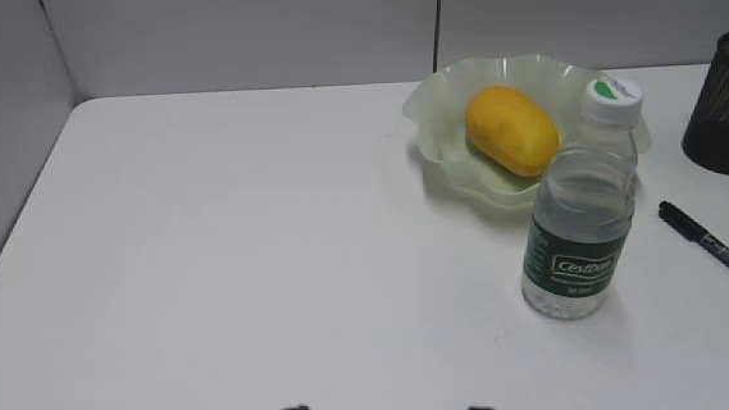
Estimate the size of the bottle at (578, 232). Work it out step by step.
Actual size ≈ 16.8 cm
Endpoints: (560, 317), (613, 76)
Apparent size = √((613 - 560)² + (317 - 76)²) = 247 px
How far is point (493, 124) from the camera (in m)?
0.560
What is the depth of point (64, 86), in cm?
65.7
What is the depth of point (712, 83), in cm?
55.5
